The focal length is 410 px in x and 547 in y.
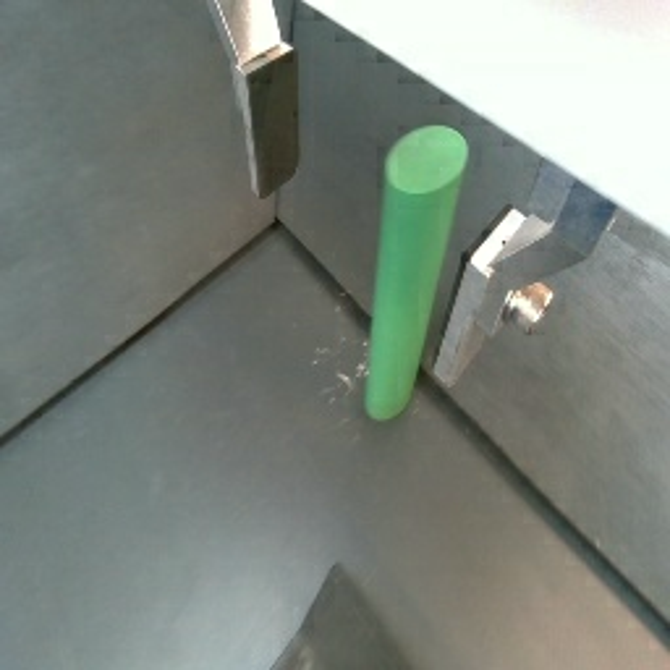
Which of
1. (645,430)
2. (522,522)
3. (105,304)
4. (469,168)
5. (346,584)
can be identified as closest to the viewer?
(346,584)

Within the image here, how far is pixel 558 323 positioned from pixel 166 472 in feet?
0.86

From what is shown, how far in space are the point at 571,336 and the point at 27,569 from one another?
1.143ft

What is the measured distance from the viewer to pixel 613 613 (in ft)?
0.76

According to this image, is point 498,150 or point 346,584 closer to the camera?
point 346,584

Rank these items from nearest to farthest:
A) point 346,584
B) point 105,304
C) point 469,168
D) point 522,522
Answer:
point 346,584 < point 522,522 < point 469,168 < point 105,304

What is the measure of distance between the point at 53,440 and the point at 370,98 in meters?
0.30

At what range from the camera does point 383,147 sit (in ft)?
1.04

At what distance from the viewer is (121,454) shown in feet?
0.92

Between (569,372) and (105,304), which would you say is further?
(105,304)

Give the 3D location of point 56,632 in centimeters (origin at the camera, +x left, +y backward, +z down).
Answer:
(15.5, -23.2, 12.6)

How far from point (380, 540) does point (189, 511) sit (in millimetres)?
122

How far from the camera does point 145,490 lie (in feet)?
0.88

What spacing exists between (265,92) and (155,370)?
216mm

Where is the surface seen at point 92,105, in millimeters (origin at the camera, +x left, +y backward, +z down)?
(171, -297, -127)

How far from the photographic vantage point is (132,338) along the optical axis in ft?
1.07

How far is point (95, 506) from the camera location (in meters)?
0.27

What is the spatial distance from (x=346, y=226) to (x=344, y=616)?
0.21 metres

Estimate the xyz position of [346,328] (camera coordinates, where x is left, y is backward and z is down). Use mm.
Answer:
(-16, -327, -6)

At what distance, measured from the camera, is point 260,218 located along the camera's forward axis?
365 millimetres

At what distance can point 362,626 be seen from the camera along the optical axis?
0.20 m

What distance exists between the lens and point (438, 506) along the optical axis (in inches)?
10.31

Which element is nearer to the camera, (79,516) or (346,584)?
(346,584)
